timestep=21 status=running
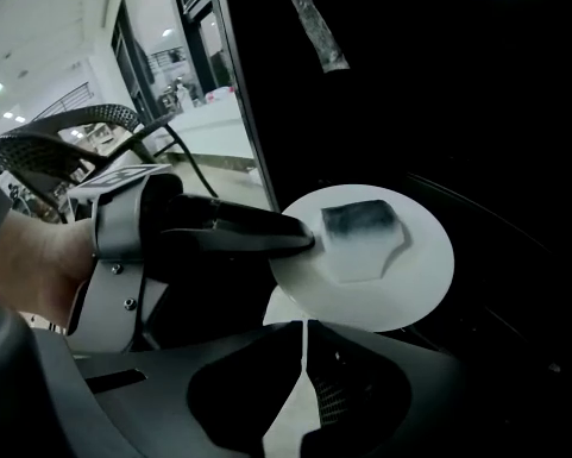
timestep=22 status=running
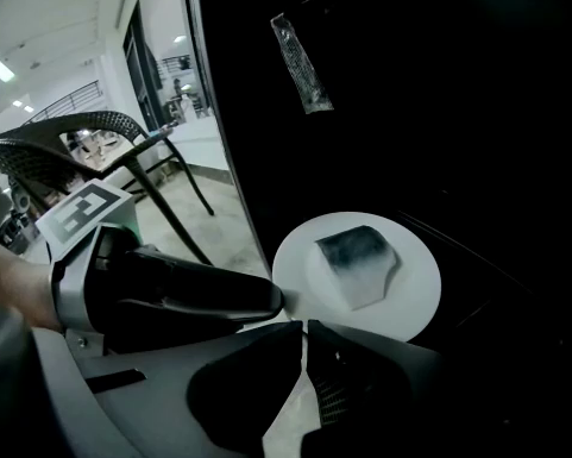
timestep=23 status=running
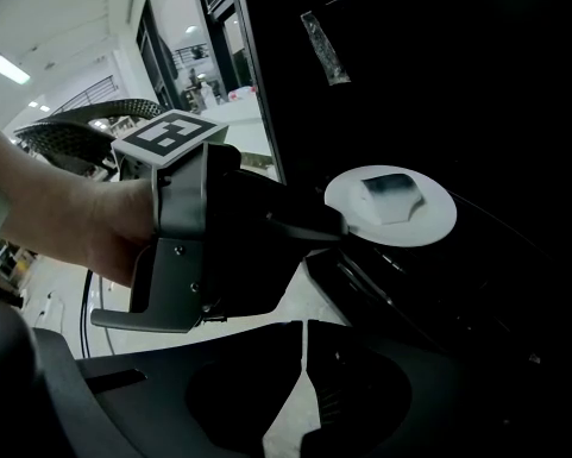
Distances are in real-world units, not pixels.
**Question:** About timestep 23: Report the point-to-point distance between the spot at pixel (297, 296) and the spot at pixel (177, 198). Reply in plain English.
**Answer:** It comes to 14 in.

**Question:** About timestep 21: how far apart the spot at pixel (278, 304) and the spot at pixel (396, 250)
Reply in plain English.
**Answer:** They're about 13 in apart.

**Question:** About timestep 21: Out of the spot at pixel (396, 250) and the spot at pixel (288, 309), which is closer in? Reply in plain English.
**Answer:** The spot at pixel (396, 250) is closer.

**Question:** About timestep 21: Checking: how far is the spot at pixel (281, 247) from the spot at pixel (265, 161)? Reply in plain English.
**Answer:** That's roughly 4 in.

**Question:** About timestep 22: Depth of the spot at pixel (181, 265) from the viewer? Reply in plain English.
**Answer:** That's 4 in.

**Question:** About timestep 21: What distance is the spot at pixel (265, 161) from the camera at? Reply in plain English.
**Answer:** The camera is 7 in from the spot at pixel (265, 161).

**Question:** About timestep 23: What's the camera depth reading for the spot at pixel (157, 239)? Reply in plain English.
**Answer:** It's about 4 in away.

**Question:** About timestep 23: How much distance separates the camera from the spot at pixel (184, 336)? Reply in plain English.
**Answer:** About 16 in from the camera.

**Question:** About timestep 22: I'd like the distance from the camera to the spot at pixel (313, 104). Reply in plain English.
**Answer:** Looks like 5 in.

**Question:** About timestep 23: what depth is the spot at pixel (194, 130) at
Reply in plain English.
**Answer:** Depth: 5 in.

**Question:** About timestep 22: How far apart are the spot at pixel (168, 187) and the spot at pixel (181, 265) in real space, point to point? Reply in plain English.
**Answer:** Straight line: 58 in.

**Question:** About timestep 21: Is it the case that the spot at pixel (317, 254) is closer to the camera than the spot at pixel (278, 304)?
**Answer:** yes

